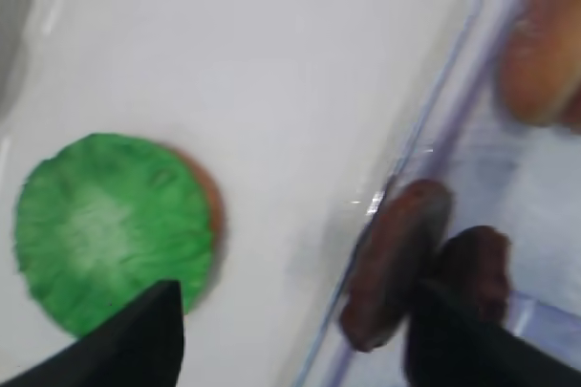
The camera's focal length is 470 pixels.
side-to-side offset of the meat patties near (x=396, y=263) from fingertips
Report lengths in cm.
I'd say 4.5 cm to the right.

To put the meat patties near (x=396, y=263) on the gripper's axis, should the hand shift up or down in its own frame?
It's down.

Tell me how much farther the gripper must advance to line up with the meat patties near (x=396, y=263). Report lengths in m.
0.081 m along the approach axis.

